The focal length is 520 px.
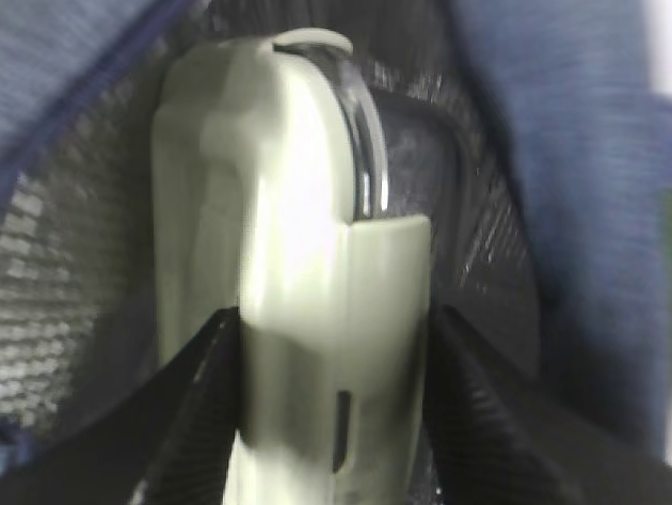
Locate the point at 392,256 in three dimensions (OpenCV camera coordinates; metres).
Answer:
(0.010, 0.001, 0.090)

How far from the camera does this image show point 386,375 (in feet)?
0.31

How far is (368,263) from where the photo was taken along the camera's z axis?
0.09 m

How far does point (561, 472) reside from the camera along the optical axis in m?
0.06

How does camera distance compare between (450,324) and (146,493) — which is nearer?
(146,493)

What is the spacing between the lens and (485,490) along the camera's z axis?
7.7 centimetres

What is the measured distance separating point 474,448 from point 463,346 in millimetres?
19

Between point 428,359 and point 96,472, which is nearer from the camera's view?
point 96,472

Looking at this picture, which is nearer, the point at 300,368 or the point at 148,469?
the point at 148,469

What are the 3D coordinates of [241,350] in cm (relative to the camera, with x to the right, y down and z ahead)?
(-1.9, 2.0, 10.9)

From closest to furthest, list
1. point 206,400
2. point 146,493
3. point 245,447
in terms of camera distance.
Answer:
point 146,493, point 206,400, point 245,447

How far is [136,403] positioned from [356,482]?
1.69 inches

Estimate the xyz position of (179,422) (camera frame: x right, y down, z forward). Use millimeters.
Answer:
(-22, 24, 75)

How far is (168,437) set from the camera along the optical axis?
0.234 ft

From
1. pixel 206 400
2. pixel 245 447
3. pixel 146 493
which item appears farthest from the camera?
pixel 245 447

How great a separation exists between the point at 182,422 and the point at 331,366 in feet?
0.09

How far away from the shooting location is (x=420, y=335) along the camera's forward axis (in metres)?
0.10

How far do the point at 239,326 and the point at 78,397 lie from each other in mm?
100

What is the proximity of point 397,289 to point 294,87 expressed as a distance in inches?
1.58

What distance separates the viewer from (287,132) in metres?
0.09

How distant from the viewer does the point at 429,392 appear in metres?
0.11

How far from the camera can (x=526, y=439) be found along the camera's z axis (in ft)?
0.23

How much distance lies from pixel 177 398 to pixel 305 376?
0.076 ft
